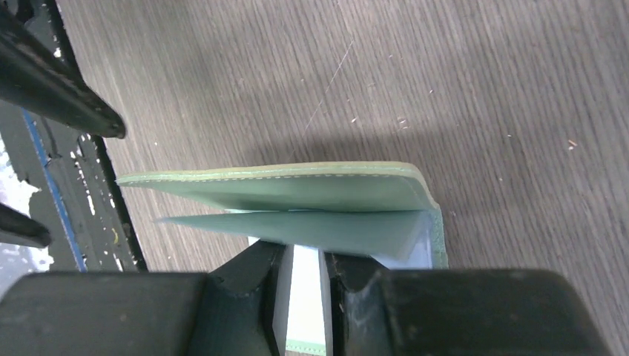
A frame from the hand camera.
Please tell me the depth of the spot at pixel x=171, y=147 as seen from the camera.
19.9 centimetres
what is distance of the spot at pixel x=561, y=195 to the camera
12.4 centimetres
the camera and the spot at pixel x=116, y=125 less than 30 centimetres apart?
Yes
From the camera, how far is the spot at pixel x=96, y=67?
21.4 centimetres
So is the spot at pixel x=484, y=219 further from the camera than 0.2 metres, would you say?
No
